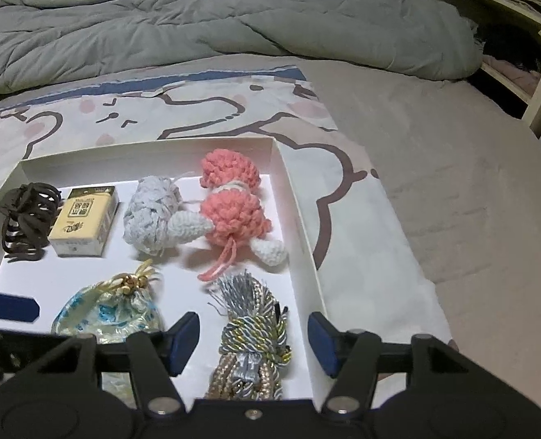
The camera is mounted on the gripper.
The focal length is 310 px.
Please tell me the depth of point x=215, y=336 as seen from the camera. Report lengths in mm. 217mm
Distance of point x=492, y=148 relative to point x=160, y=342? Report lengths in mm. 697mm
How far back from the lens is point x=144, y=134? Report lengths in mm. 392mm
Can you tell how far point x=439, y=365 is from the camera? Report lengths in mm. 70mm
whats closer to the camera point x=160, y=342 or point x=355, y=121 point x=160, y=342
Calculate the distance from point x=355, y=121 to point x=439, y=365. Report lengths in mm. 475mm
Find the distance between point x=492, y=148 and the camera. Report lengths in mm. 516mm
